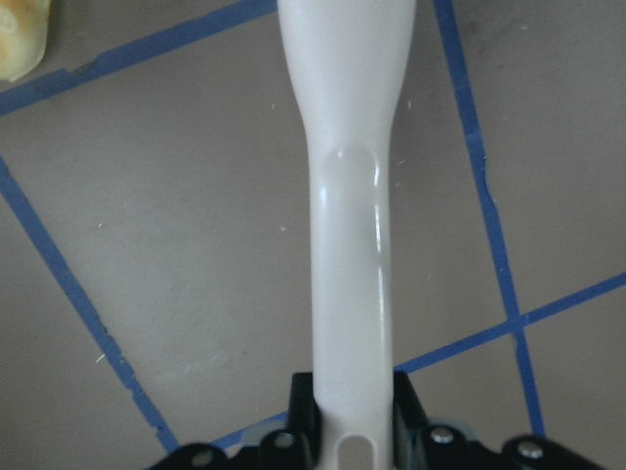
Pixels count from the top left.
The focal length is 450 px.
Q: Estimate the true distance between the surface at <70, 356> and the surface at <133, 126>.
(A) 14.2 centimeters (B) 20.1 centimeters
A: A
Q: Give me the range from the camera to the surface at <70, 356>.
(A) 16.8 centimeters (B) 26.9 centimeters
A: B
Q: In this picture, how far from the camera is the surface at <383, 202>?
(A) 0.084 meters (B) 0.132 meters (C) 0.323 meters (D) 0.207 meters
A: B
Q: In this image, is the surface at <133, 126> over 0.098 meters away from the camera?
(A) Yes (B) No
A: A
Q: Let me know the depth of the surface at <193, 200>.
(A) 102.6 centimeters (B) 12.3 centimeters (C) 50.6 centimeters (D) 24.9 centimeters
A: D
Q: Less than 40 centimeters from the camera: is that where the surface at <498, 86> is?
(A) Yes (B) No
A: A
